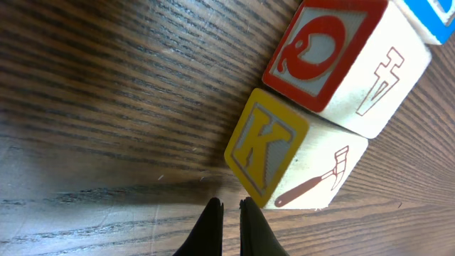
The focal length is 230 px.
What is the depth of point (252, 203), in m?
0.086
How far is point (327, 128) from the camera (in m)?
0.062
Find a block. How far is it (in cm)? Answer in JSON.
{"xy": [293, 155], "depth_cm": 6.2}
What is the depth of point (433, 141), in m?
0.170
